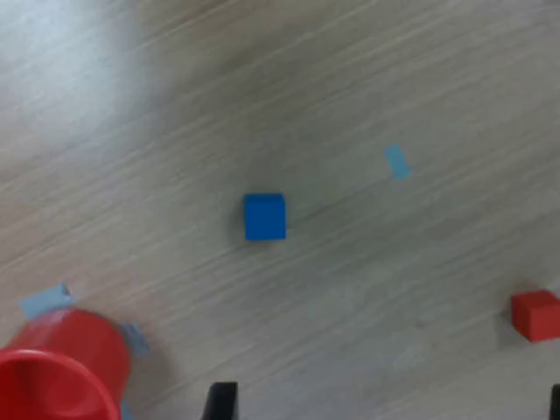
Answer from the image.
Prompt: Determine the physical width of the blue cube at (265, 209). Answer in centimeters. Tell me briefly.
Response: It's about 2.6 cm across.

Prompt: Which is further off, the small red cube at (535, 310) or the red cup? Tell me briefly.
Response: The small red cube is deeper.

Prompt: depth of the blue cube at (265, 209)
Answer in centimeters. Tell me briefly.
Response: 33.1 cm or so.

